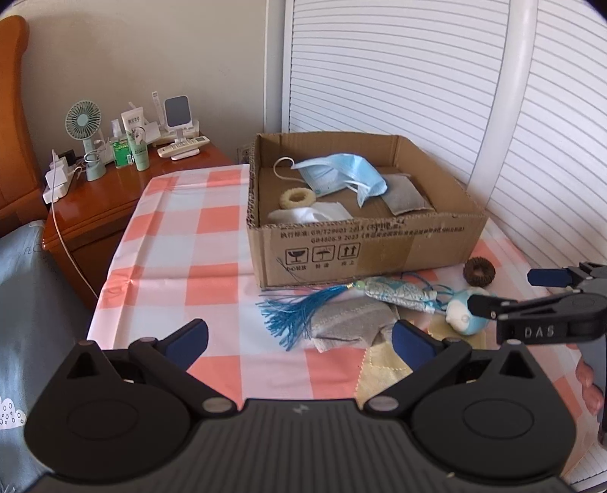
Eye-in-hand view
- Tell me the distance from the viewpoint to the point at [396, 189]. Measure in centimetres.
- About 35.5 cm
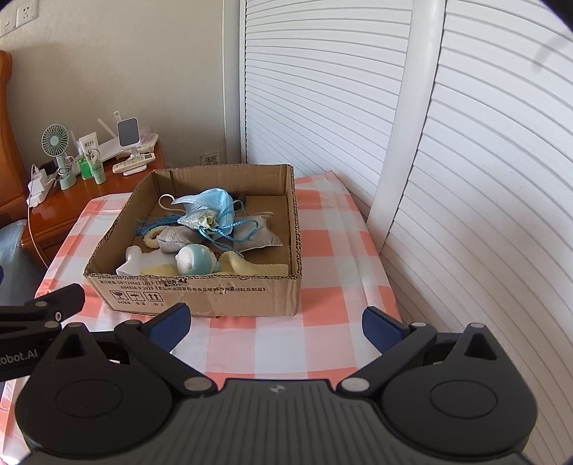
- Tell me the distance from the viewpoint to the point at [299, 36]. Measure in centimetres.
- About 48.4 cm
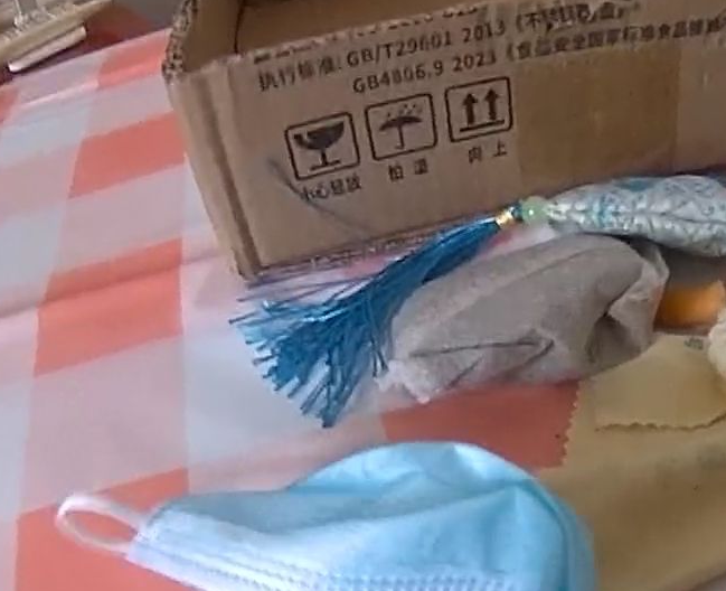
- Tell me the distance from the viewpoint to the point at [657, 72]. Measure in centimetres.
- About 25.0 cm
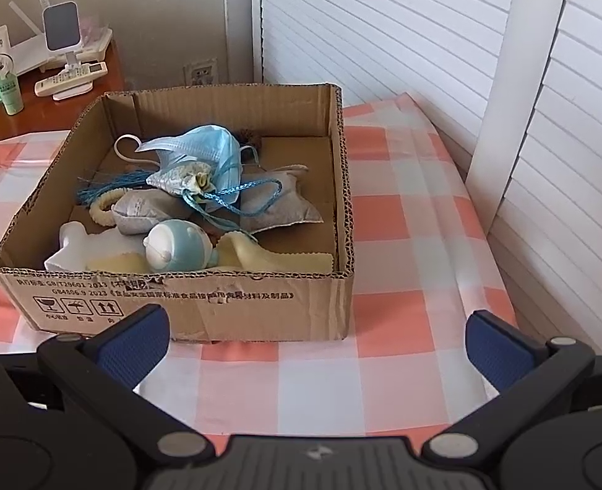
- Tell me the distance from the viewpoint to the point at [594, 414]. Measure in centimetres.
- About 5.8 cm
